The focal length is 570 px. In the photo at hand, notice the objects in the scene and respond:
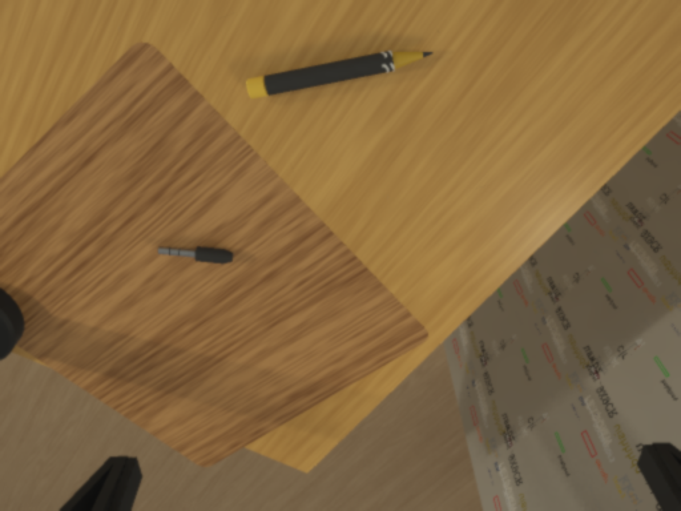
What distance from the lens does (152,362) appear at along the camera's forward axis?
1.721ft

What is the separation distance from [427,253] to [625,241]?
0.448 m

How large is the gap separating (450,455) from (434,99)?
184.1 cm

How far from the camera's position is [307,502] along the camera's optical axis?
84.81 inches

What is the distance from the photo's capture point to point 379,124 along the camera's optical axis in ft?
1.319

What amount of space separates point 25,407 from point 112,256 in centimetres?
170.4

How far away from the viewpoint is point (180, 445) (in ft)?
1.930

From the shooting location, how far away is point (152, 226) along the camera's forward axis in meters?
0.446

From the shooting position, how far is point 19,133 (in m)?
0.403

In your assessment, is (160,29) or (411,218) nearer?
(160,29)

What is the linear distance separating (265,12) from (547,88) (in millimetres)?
195

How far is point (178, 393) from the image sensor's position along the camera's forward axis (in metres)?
0.547

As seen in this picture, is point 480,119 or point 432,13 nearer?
point 432,13

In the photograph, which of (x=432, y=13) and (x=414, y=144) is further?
(x=414, y=144)

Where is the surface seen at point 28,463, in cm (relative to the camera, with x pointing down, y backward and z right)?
(73.4, -201.4, -110.0)

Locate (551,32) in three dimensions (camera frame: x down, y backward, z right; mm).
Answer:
(-144, -369, 136)

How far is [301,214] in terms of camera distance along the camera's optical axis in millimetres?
441
